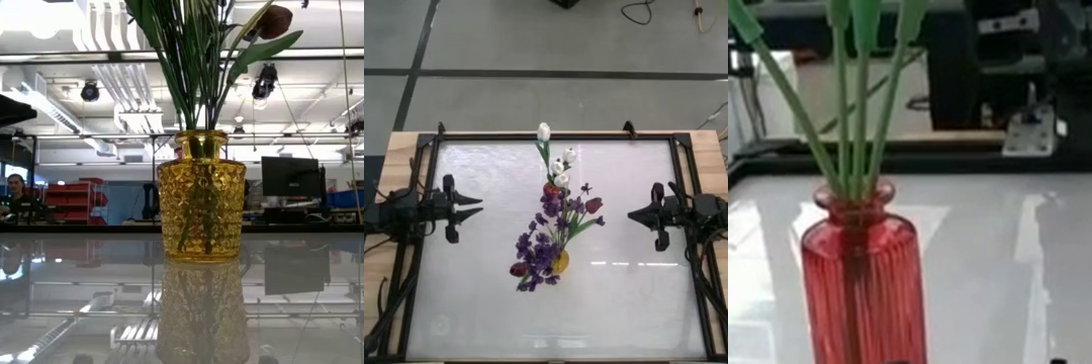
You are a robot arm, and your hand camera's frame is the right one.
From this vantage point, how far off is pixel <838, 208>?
31.2 centimeters
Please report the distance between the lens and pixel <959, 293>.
52.1 centimeters
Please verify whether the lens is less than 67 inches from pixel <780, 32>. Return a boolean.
true
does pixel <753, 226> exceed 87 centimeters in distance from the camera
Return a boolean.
false
